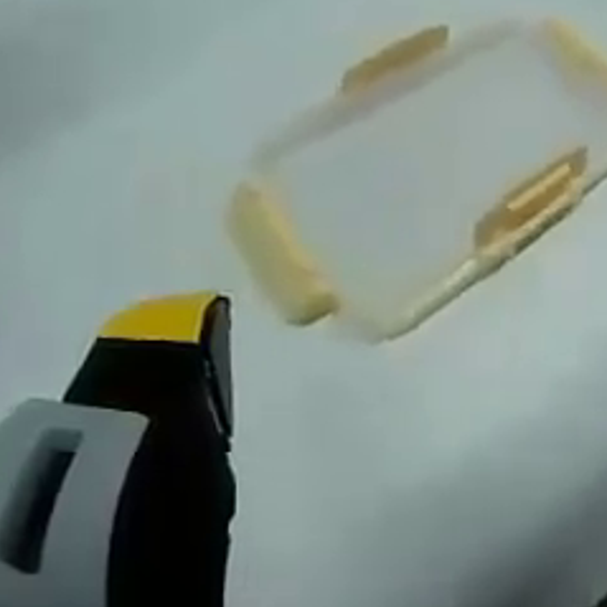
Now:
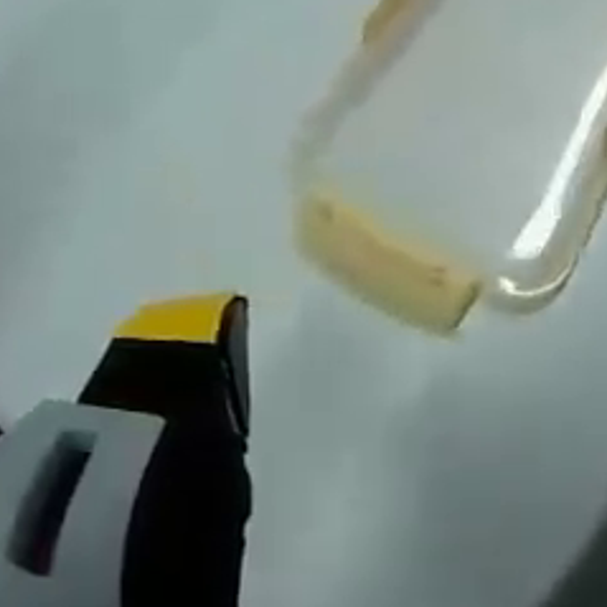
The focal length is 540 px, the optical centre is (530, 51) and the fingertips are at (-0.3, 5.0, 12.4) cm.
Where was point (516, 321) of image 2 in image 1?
[355, 343]
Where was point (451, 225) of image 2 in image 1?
[340, 251]
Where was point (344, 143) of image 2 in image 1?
[296, 162]
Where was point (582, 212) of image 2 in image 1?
[439, 284]
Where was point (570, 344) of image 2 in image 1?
[393, 380]
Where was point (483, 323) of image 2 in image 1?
[328, 332]
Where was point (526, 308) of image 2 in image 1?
[367, 337]
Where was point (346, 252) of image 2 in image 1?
[251, 230]
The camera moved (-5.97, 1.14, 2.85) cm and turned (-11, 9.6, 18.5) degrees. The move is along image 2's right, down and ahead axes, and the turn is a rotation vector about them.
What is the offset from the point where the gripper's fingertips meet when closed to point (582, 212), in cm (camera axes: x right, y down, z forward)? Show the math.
In image 1: (439, 284)
Lens distortion: large, but it mostly cancels out here
Without the rotation = (439, 284) rotated by (11, -9.6, -18.5) degrees = (414, 206)
Shift in x = 414 - 582 = -168 px
Pixels from centre = 414 - 530 = -116 px
Depth = (focal length * move right - pixels from centre * move ahead) / shift = (540 * (-5.97) - (-116) * 2.85) / (-168) = (-3223.8 - (-330.6)) / (-168) = -2893.2 / (-168) = 17.2 cm
Right of the camera: about 1.7 cm
Down from the camera: about 5.3 cm
Offset = (right, down, depth) - fingertips = (1.7, 5.3, 17.2) - (-0.3, 5.0, 12.4) = (2.0, 0.3, 4.8) cm
Between the fingers? no
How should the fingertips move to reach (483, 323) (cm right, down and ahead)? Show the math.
In image 1: (328, 332)
Lens distortion: too large to triangulate
Depth by eye: about 15.1 cm
Right of the camera: about -1.4 cm
Down from the camera: about 8.4 cm
Offset = (right, down, depth) - fingertips = (-1.4, 8.4, 15.1) - (-0.3, 5.0, 12.4) = (-1.1, 3.4, 2.7) cm
Between the fingers? no
